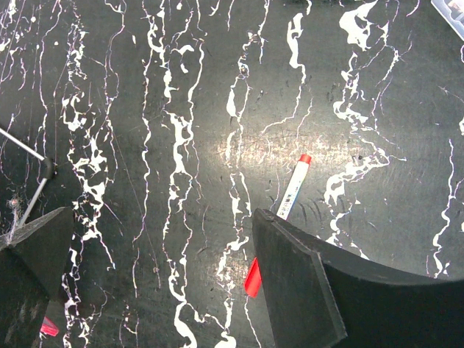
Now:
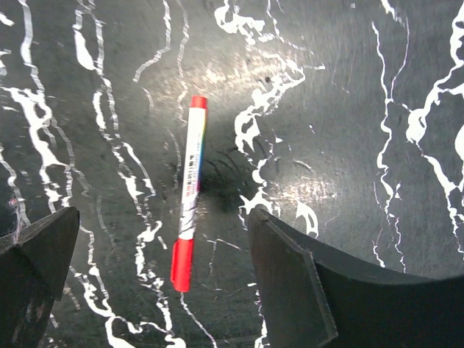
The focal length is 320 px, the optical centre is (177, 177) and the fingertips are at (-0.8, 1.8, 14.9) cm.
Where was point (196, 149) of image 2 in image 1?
[294, 191]
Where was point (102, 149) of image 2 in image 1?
[222, 172]
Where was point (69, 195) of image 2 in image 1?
[185, 198]
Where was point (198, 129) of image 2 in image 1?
[300, 178]
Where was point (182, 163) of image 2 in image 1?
[279, 198]
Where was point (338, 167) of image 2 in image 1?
[401, 235]
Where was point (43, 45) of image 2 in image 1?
[204, 92]
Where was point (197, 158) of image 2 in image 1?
[293, 197]
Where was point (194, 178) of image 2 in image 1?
[286, 211]
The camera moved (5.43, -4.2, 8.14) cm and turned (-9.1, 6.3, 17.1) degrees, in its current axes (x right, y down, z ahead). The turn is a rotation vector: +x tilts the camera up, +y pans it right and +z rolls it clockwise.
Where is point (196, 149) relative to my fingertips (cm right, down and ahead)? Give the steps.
Same point in image 1: (294, 191)
Lens distortion: small
Without the rotation = (294, 191) rotated by (9.1, -6.3, -17.1) degrees = (249, 112)
Disparity in x = 249 - 196 = 53 px
Pixels from centre = 249 - 177 = 72 px
Depth = (focal length * move right - pixels from centre * move ahead) / disparity = (320 * 5.43 - 72 * 8.14) / 53 = (1737.6 - 586.08) / 53 = 1151.52 / 53 = 21.7 cm
Right of the camera = (x - centre x) * depth / focal length = (196 - 177) * 21.7 / 320 = 1.3 cm
Down from the camera = (y - centre y) * depth / focal length = (149 - 177) * 21.7 / 320 = -1.9 cm
Offset = (right, down, depth) - fingertips = (1.3, -1.9, 21.7) - (-0.8, 1.8, 14.9) = (2.1, -3.7, 6.8) cm
Would the fingertips close on that exact spot? no
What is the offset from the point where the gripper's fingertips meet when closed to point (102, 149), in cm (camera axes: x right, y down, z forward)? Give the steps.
Same point in image 1: (222, 172)
Lens distortion: small
Without the rotation = (222, 172) rotated by (9.1, -6.3, -17.1) degrees = (176, 114)
Disparity in x = 176 - 102 = 74 px
Pixels from centre = 176 - 177 = -1 px
Depth = (focal length * move right - pixels from centre * move ahead) / disparity = (320 * 5.43 - (-1) * 8.14) / 74 = (1737.6 - (-8.14)) / 74 = 1745.74 / 74 = 23.6 cm
Right of the camera = (x - centre x) * depth / focal length = (102 - 177) * 23.6 / 320 = -5.5 cm
Down from the camera = (y - centre y) * depth / focal length = (149 - 177) * 23.6 / 320 = -2.1 cm
Offset = (right, down, depth) - fingertips = (-5.5, -2.1, 23.6) - (-0.8, 1.8, 14.9) = (-4.7, -3.9, 8.7) cm
Would the fingertips close on that exact spot? no
